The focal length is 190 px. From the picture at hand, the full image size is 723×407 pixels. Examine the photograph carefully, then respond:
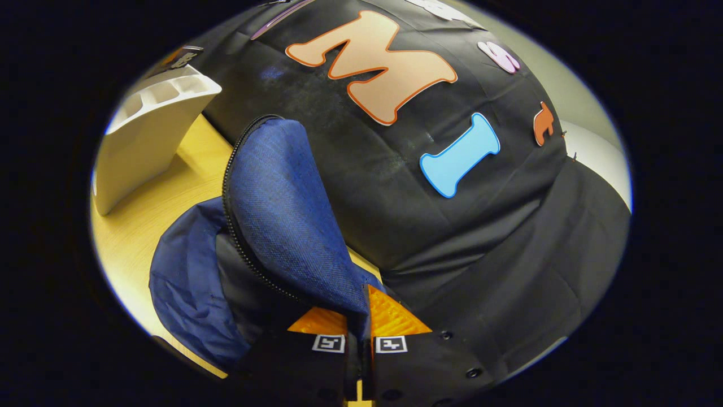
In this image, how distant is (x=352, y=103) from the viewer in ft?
1.19

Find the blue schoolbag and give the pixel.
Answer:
(271, 226)

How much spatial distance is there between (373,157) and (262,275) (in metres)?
0.41

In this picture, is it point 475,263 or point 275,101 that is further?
point 475,263

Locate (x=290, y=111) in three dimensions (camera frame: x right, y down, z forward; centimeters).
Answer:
(-17.4, -26.6, 35.7)

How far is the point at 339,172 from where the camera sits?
0.45m

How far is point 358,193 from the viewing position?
47.4 cm

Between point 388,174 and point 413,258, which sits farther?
point 413,258

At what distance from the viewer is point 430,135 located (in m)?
0.41

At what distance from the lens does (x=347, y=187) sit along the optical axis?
1.529 feet

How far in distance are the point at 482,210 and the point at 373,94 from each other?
1.784 ft

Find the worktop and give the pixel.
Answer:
(152, 209)

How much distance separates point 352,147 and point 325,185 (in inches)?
5.21

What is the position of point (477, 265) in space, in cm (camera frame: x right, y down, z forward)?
(51.2, 29.3, 65.0)

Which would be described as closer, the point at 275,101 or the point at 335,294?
the point at 335,294

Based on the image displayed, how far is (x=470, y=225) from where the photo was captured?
0.56 metres

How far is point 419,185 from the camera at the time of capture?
47.7 centimetres

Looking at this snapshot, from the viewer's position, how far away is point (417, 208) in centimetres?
51.0

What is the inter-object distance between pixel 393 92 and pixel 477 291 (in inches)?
34.39
